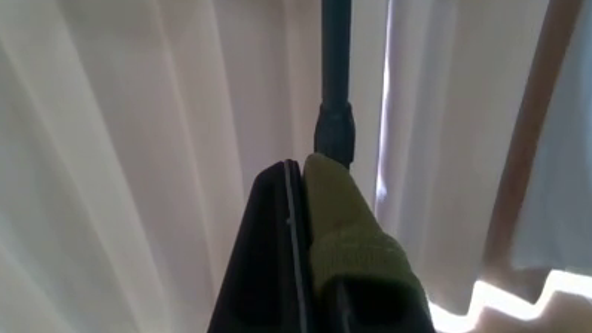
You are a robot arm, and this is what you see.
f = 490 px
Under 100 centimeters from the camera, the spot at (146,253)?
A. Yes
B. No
A.
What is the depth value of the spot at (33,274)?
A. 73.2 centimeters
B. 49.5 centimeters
A.
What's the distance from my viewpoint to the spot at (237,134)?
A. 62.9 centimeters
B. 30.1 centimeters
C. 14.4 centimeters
A.
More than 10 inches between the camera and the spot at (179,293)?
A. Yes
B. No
A.
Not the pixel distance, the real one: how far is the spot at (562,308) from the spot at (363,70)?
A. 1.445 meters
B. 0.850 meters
B.
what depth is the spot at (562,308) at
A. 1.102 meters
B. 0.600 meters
A.
